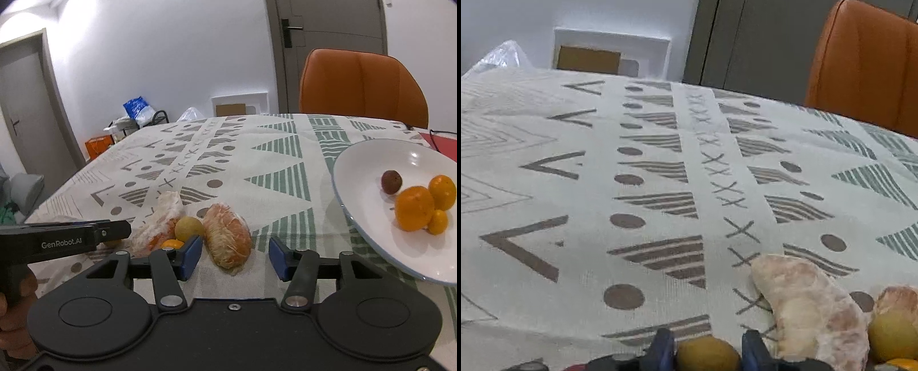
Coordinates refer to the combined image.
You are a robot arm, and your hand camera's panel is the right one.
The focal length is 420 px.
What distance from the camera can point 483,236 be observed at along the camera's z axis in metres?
0.193

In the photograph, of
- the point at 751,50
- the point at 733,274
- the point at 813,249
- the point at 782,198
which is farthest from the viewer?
the point at 751,50

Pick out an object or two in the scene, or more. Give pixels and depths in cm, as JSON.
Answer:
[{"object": "patterned tablecloth", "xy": [545, 213], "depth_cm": 21.7}, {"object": "small yellow-green round fruit", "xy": [708, 368], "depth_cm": 12.2}]

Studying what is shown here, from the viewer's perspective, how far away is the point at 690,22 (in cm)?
152.8

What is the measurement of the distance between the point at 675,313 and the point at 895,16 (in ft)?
2.586

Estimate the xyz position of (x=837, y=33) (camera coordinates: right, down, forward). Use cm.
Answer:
(23.9, -25.9, 63.6)

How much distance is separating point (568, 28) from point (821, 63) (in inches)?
46.32

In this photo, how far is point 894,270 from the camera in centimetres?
23.5

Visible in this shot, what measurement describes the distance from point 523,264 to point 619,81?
0.294m

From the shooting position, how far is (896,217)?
29.1 cm

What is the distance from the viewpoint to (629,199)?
0.240 metres

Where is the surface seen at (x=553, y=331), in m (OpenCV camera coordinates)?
(-0.056, 0.058, 0.159)

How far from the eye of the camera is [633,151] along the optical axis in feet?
0.987

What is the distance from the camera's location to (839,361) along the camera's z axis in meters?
0.151

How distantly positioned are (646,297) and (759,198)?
0.109 metres

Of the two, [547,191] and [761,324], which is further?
[547,191]

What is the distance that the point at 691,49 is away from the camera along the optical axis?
1.577 metres

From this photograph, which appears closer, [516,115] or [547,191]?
[547,191]
